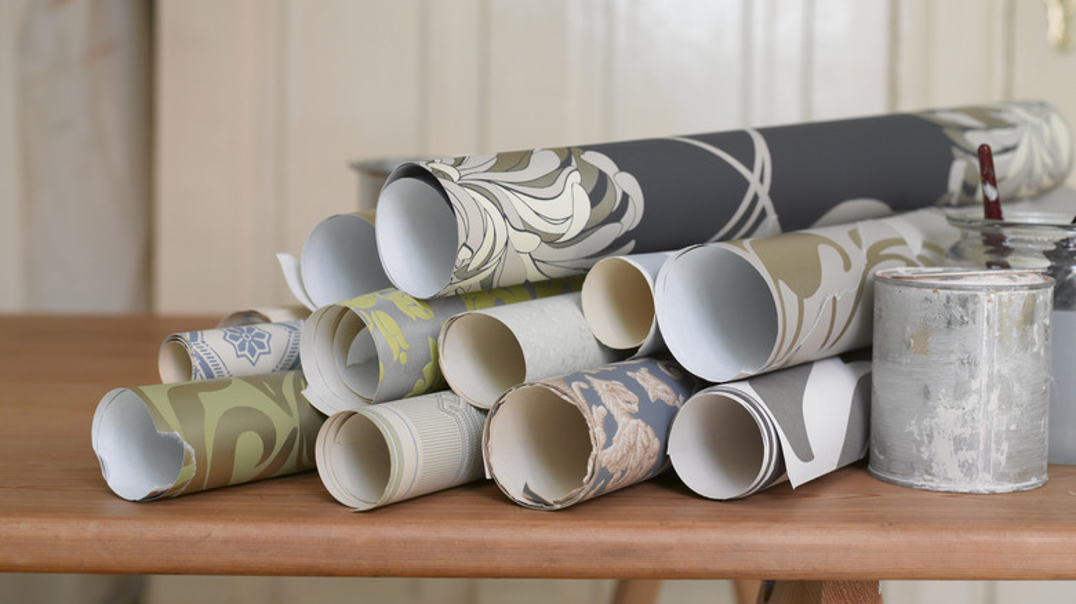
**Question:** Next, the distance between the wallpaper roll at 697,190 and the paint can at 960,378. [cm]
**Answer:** Straight line: 21.7 cm.

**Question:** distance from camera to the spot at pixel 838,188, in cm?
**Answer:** About 106.6 cm from the camera.

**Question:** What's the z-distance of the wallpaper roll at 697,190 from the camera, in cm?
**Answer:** Looks like 98.4 cm.

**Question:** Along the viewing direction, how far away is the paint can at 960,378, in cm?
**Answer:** Roughly 86.4 cm.

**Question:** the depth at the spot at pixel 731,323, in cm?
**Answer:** Approximately 90.8 cm.

